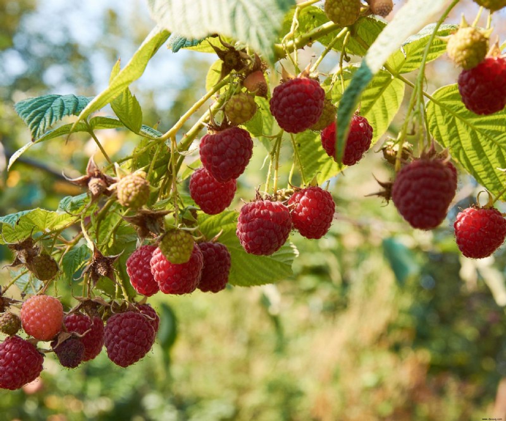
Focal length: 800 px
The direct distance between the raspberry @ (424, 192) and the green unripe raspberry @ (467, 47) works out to 2.0 in.
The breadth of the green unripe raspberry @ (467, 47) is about 0.5 in.
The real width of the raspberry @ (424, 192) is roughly 0.8 in.
